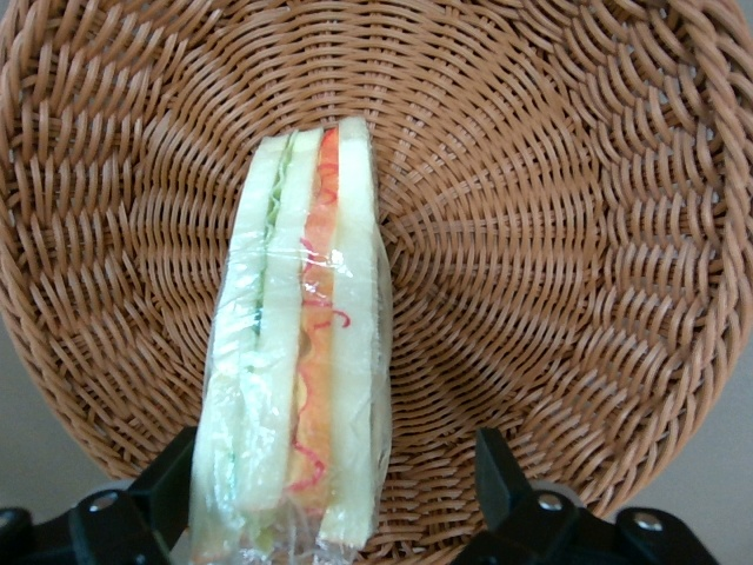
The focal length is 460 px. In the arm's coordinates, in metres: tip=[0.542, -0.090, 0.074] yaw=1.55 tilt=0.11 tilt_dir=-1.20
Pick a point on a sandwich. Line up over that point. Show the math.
Sandwich: pixel (300, 353)
Going straight down, the gripper lands at: (345, 434)
Gap right in the picture ~ -0.008 m
Gap up in the picture ~ 0.040 m
Picture right, in the arm's axes = (cos(yaw), sin(yaw)) = (cos(1.55), sin(1.55)) = (0.021, 1.000)
Picture up, in the arm's axes = (-sin(yaw), cos(yaw)) = (-1.000, 0.021)
Move = gap right * picture right + gap up * picture up = -0.008 * (0.021, 1.000) + 0.040 * (-1.000, 0.021) = (-0.040, -0.007) m
New position = tip + move = (0.542, -0.090) + (-0.040, -0.007) = (0.502, -0.097) m
Length of the move = sqrt((-0.040)**2 + (-0.007)**2) = 0.041 m
Lined up before the move (within 0.02 m)? 0.041 >= 0.02, so no
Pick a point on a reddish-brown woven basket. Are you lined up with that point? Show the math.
Reddish-brown woven basket: pixel (553, 234)
Going straight down, the gripper lands at: (345, 434)
Gap right in the picture ~ 0.084 m
Gap up in the picture ~ 0.067 m
Picture right, in the arm's axes = (cos(yaw), sin(yaw)) = (cos(1.55), sin(1.55)) = (0.021, 1.000)
Picture up, in the arm's axes = (-sin(yaw), cos(yaw)) = (-1.000, 0.021)
Move = gap right * picture right + gap up * picture up = 0.084 * (0.021, 1.000) + 0.067 * (-1.000, 0.021) = (-0.065, 0.085) m
New position = tip + move = (0.542, -0.090) + (-0.065, 0.085) = (0.477, -0.005) m
Length of the move = sqrt((-0.065)**2 + 0.085**2) = 0.107 m
Lined up (within 0.02 m)? 0.107 >= 0.02, so no
